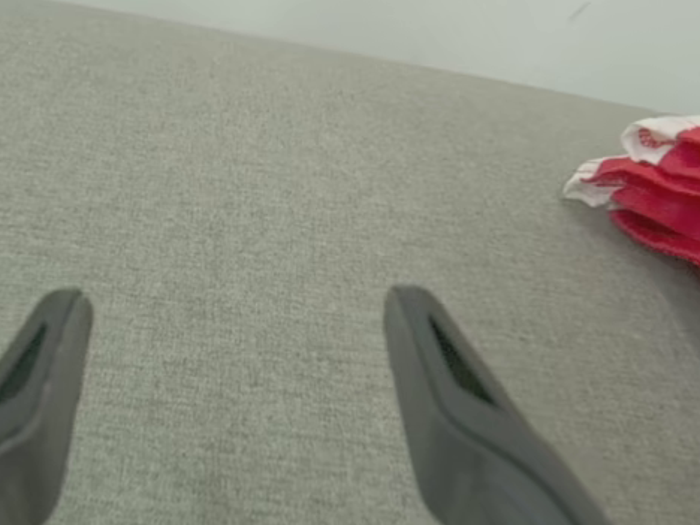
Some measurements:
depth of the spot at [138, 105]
30.2 centimetres from the camera.
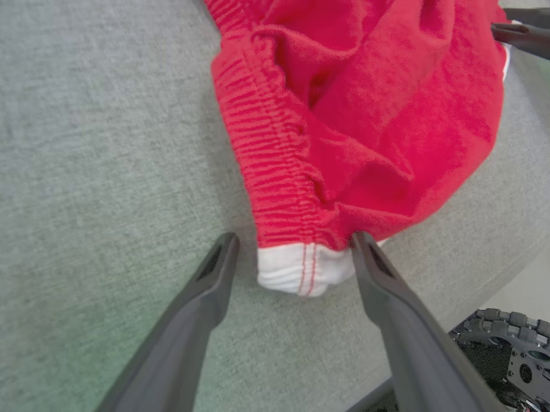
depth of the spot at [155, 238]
9.0 centimetres from the camera.
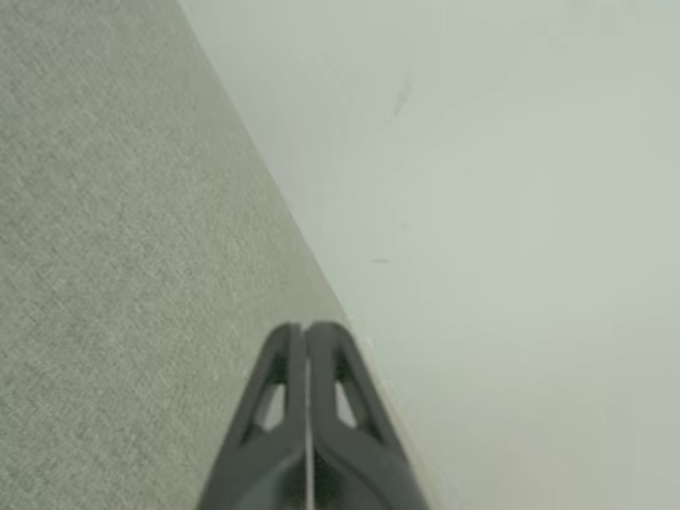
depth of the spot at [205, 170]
29.9 centimetres from the camera.
